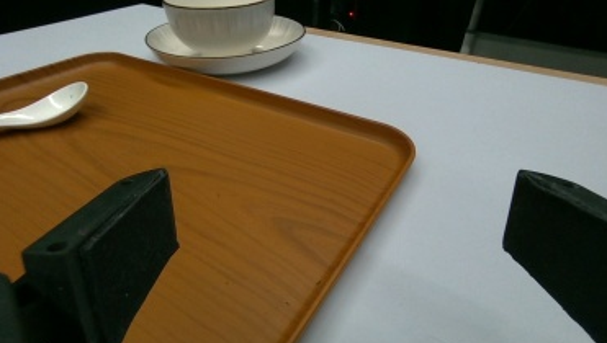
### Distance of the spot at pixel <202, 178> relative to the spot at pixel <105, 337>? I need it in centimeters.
~17.3 centimeters

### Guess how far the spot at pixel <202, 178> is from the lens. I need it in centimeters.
~23.1 centimeters

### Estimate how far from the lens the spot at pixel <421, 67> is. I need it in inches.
~15.4 inches

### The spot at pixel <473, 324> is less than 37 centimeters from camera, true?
Yep

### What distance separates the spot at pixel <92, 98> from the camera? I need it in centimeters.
~32.6 centimeters

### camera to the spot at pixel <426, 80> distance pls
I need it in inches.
~14.3 inches

